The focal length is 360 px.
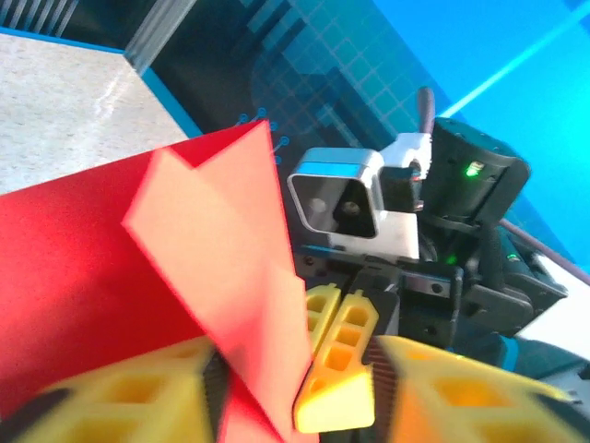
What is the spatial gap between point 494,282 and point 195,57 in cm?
71.6

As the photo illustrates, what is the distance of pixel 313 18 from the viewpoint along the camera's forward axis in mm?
644

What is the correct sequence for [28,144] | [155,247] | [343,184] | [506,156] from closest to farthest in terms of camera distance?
[155,247] → [343,184] → [506,156] → [28,144]

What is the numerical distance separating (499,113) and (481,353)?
1.361 ft

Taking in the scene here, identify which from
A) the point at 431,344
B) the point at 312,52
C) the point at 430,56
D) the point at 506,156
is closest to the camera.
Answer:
the point at 431,344

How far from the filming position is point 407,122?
2.090 feet

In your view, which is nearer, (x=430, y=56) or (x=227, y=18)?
(x=430, y=56)

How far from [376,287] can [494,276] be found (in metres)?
0.111

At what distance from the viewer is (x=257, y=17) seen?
0.676 meters

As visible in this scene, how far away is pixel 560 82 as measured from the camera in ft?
1.771

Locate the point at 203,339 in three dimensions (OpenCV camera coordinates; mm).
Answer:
(-22, 28, 85)

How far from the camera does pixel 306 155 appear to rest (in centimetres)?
18.5

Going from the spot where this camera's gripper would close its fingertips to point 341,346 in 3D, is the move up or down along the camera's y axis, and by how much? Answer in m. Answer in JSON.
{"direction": "down", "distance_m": 0.021}

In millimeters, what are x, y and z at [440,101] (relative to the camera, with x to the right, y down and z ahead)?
(248, -203, 609)

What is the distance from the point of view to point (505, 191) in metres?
0.235

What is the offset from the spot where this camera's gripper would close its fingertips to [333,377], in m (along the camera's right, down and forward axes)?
(0.015, 0.031, 0.056)

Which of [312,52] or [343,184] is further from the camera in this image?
[312,52]

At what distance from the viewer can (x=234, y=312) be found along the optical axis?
88 millimetres

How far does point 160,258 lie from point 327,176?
11.4cm

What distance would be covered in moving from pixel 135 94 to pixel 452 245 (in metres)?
0.630

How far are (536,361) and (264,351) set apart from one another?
760mm

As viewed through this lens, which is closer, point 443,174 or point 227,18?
point 443,174

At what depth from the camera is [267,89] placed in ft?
2.325

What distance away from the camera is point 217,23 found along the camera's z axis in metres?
0.704

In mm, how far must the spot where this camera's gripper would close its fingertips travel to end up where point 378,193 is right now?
96

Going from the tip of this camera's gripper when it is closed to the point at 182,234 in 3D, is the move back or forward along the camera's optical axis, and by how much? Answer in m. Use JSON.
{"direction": "back", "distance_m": 0.023}

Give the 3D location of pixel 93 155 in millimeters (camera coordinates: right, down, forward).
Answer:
(-286, -93, 505)
